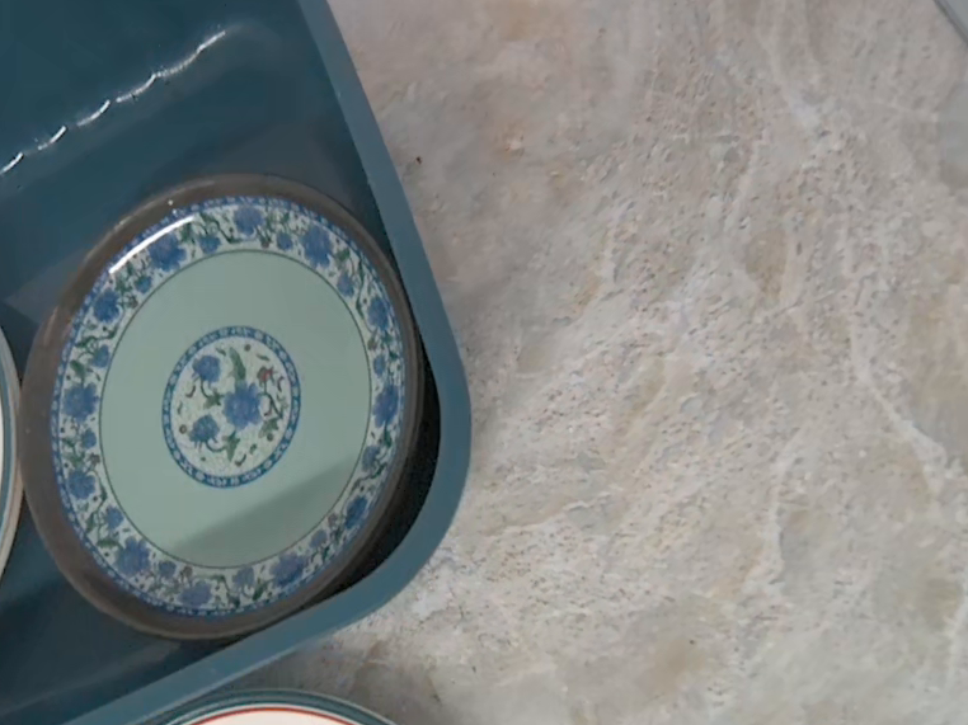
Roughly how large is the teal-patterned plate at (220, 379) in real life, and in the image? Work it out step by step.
Physical size ≈ 15.0 cm
Opposite edges: (134, 625), (301, 188)
Apparent size = √((301 - 134)² + (625 - 188)²) = 468 px
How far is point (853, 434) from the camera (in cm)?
25.8
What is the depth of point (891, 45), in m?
0.271
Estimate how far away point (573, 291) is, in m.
0.290
